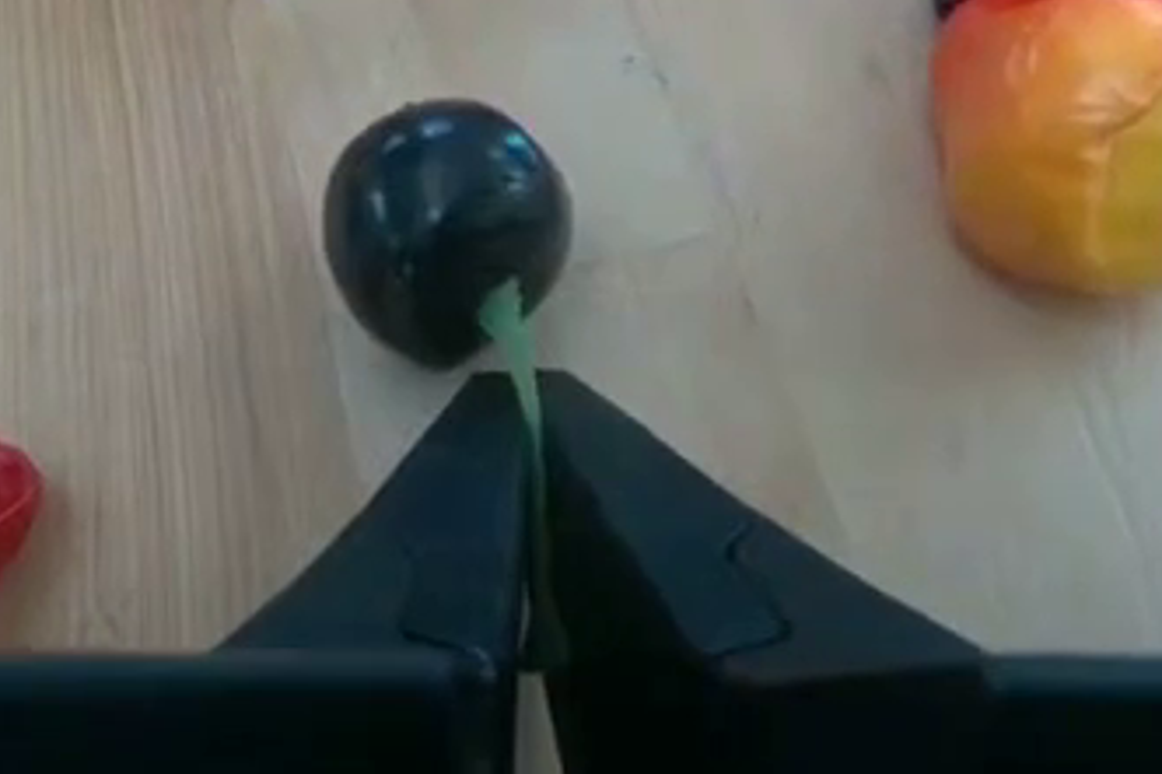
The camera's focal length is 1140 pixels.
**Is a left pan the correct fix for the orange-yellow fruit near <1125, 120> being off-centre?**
No

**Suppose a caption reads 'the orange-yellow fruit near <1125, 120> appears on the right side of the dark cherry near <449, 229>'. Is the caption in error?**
No

